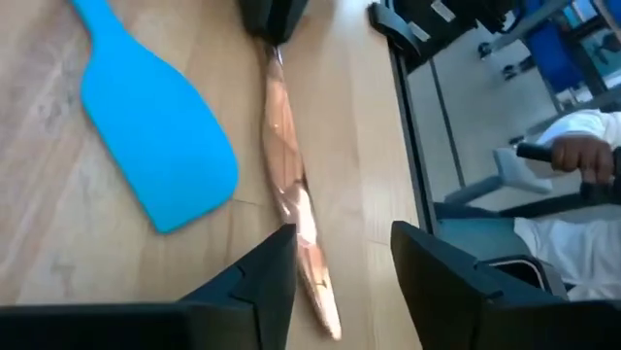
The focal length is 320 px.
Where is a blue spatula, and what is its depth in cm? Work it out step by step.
Location: (147, 110)
Edges: (98, 131), (184, 79)
Size in the image = sqrt((184 - 98)**2 + (131 - 79)**2) = 100 px
True size ~ 3.6 cm
Distance from the camera = focal length * true size / size in the image = 320 * 3.6 / 100 = 11.5 cm
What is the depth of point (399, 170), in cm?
19.0
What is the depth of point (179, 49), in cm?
12.9
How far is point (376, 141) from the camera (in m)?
0.187
